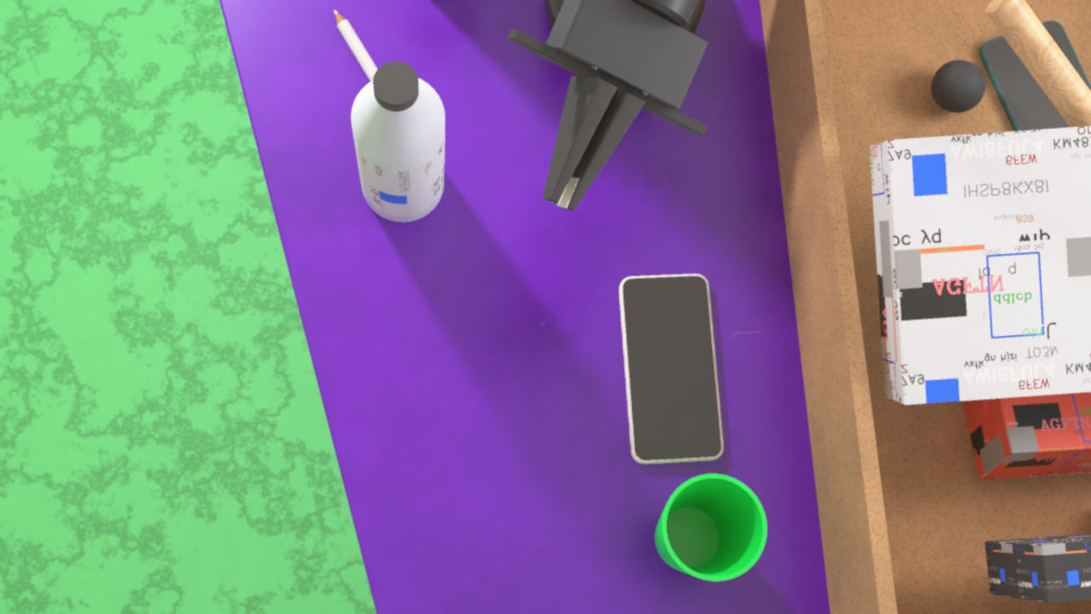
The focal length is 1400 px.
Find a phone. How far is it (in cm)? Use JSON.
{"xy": [670, 369], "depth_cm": 108.0}
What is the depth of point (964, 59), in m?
1.17
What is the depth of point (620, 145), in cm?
112.9
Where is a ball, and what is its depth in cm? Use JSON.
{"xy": [958, 86], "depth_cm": 111.7}
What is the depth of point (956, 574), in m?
1.06
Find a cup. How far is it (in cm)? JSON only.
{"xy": [712, 528], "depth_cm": 105.8}
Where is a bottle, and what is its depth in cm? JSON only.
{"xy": [400, 143], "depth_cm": 94.9}
